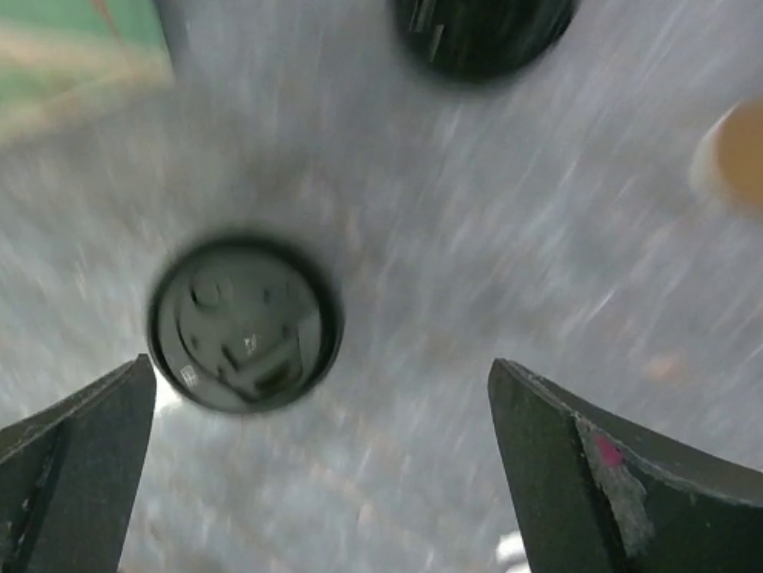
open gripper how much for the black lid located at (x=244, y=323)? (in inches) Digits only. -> 3.2
